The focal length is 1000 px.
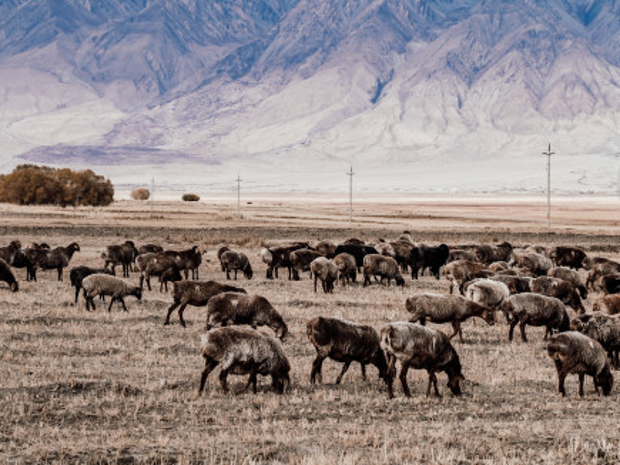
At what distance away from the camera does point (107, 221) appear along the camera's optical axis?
78.6 m

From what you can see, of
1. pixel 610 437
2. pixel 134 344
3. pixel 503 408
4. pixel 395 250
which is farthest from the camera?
pixel 395 250

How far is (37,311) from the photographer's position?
24.3 metres

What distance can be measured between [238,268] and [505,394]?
817 inches

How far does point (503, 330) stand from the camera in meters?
23.7

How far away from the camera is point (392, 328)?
15.3 m

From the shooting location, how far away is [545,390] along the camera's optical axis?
53.4 feet

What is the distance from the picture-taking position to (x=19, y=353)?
18545 millimetres

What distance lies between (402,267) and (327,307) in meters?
14.0

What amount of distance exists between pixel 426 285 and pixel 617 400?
1840cm

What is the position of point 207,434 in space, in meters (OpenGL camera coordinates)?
(-1.26, -2.50, -12.58)

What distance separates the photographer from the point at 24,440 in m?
12.2

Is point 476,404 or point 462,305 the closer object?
point 476,404

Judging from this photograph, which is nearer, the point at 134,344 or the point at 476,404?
the point at 476,404

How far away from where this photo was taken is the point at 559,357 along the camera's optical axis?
15648 millimetres

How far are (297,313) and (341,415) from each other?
1115cm

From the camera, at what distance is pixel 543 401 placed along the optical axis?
15.3m

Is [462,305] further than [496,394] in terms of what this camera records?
Yes

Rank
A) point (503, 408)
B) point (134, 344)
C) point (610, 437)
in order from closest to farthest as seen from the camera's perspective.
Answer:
point (610, 437) < point (503, 408) < point (134, 344)

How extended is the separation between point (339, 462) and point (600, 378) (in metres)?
6.37

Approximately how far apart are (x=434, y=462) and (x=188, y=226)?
2564 inches

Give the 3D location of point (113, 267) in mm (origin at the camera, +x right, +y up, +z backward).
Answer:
(-6977, -1229, -36008)

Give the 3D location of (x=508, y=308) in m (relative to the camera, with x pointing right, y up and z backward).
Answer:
(4.23, -1.63, -21.15)
